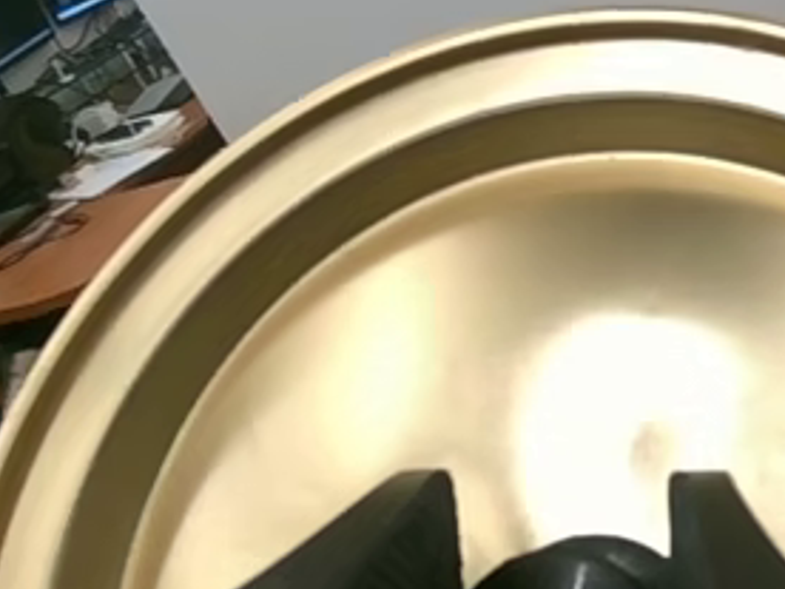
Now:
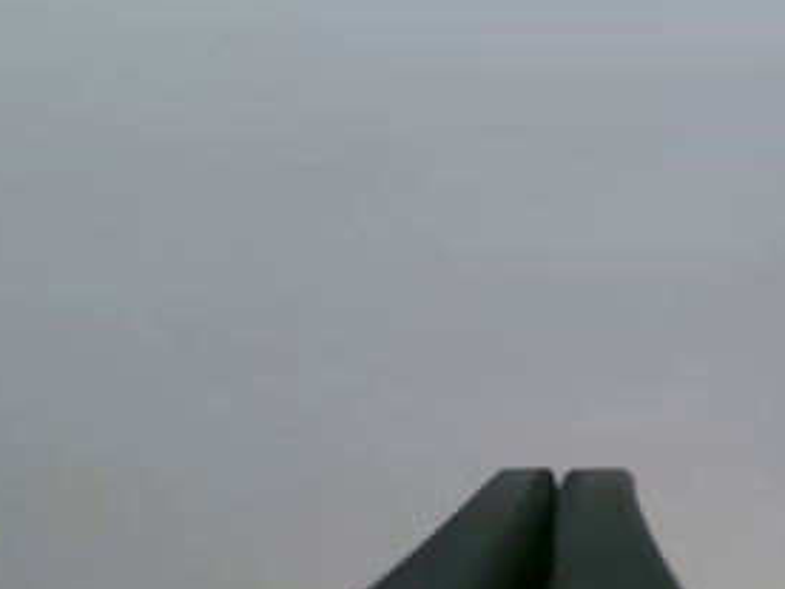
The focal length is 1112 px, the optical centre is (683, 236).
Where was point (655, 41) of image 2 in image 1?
out of view
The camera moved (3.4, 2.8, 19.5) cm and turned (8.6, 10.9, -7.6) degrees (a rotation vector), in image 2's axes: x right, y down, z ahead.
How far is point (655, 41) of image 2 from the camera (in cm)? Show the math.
Same point in image 1: out of view, so can't triangulate
Depth by eye ≈ 32.1 cm
